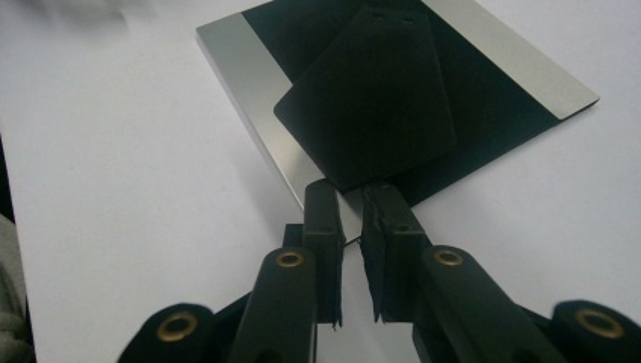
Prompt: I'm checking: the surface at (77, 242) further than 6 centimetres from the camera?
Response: Yep.

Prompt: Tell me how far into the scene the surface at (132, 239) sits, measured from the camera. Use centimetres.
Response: 13.9 centimetres.

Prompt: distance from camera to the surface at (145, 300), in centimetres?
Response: 12.7 centimetres.

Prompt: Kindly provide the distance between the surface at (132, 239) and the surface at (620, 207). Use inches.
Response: 8.4 inches.

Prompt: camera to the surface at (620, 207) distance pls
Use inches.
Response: 5.7 inches.

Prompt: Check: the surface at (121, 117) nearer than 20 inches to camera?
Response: Yep.

